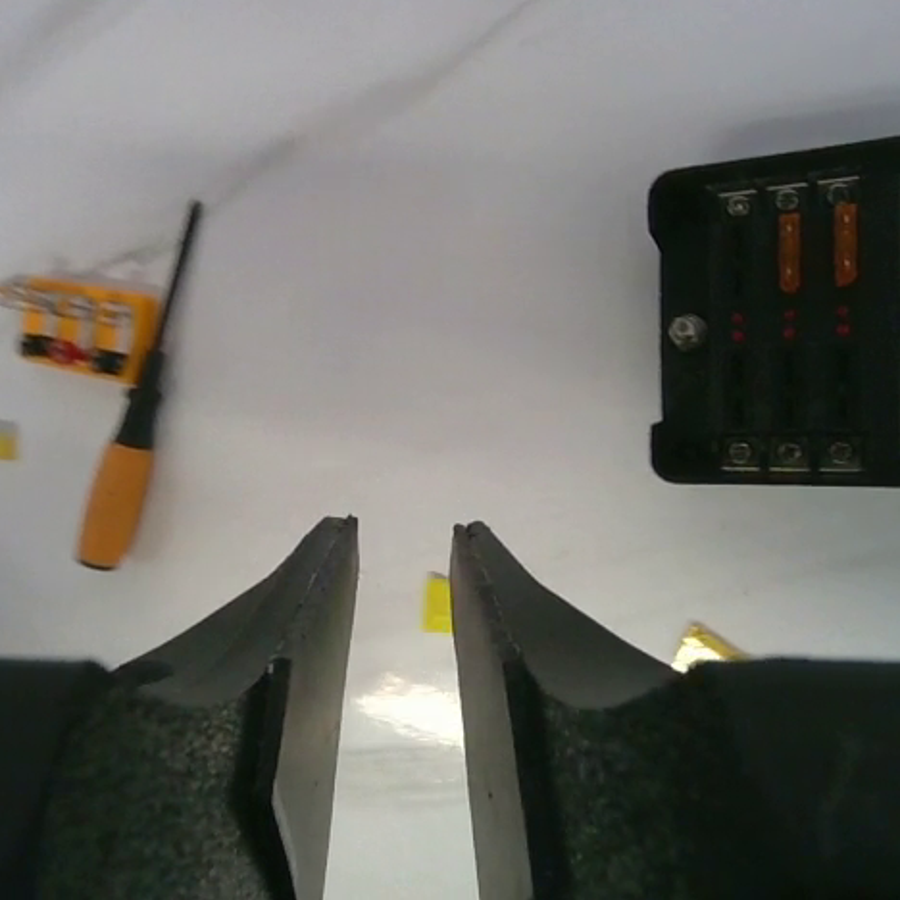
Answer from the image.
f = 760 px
For the fuse box near (845,306) to get to the orange-handled screwdriver near (139,431), it must be dragged across the image to the left.
Looking at the gripper, you'd find the small orange block near (81,325) off to the left in this shot.
the depth move for the small orange block near (81,325) to reach the fuse box near (845,306), relative to the camera, is closer
Against the orange-handled screwdriver near (139,431), in depth from the camera, the fuse box near (845,306) is closer.
